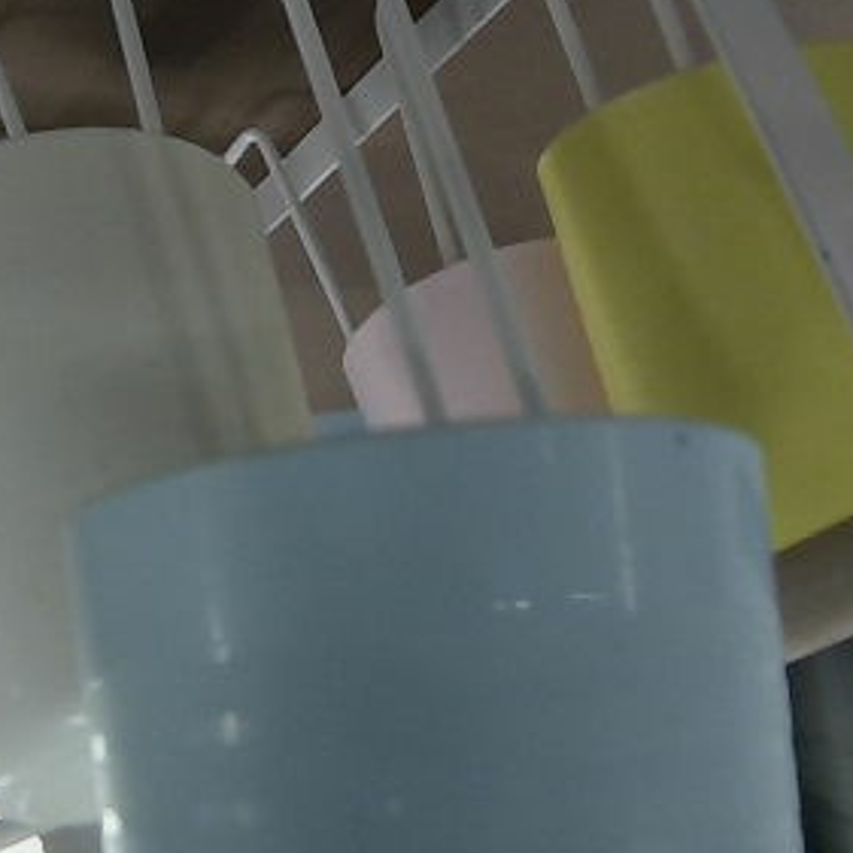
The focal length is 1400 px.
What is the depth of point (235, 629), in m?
0.123
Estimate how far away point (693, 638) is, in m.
0.127
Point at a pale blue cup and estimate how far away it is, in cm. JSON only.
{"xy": [444, 714], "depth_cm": 11.8}
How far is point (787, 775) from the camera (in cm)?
13.9
